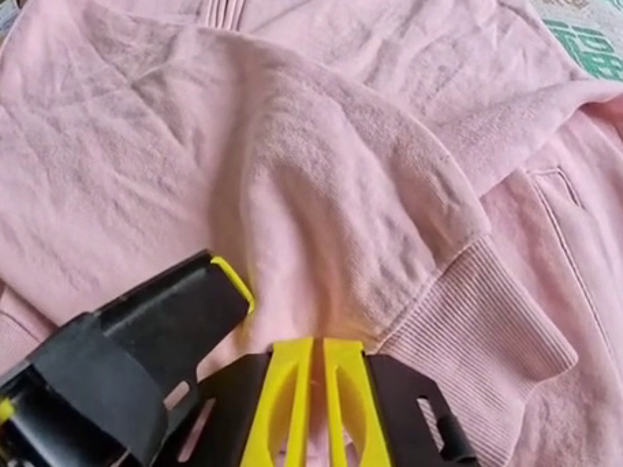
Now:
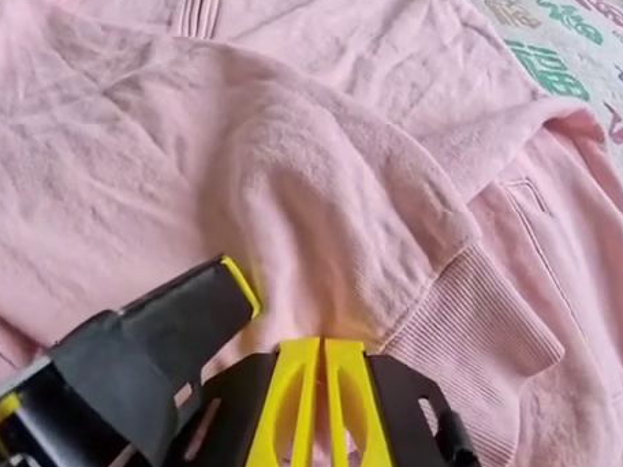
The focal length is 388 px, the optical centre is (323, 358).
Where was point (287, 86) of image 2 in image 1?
[294, 76]
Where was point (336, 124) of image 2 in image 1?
[342, 115]
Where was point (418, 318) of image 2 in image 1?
[418, 317]
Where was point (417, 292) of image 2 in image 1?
[416, 291]
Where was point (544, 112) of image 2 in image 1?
[579, 96]
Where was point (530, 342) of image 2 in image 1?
[538, 345]
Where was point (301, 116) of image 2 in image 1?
[305, 108]
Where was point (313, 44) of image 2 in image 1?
[338, 30]
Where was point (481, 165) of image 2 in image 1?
[503, 153]
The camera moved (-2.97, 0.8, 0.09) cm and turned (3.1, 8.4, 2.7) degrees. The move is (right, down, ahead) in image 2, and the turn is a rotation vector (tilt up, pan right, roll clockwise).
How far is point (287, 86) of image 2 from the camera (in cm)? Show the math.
In image 1: (294, 76)
Lens distortion: too large to triangulate
Depth by eye ≈ 19.8 cm
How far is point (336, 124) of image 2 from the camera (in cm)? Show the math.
In image 1: (342, 115)
Lens distortion: too large to triangulate
Depth by eye ≈ 19.2 cm
